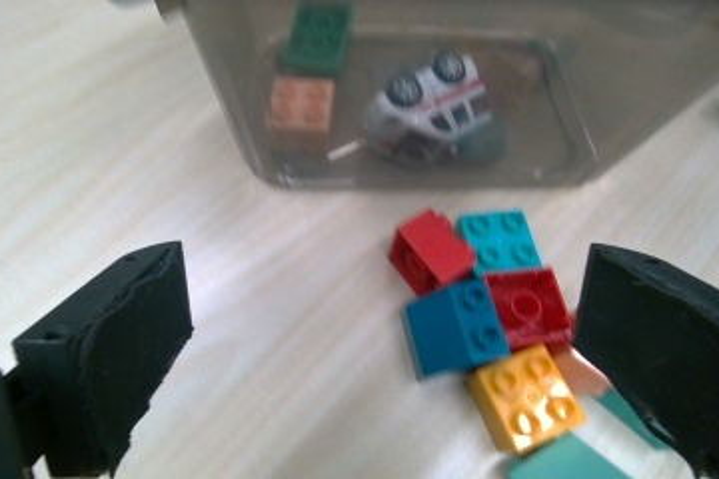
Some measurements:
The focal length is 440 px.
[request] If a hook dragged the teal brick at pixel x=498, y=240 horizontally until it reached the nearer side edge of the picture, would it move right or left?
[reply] Right.
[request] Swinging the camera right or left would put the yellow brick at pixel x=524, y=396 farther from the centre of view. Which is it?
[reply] Left.
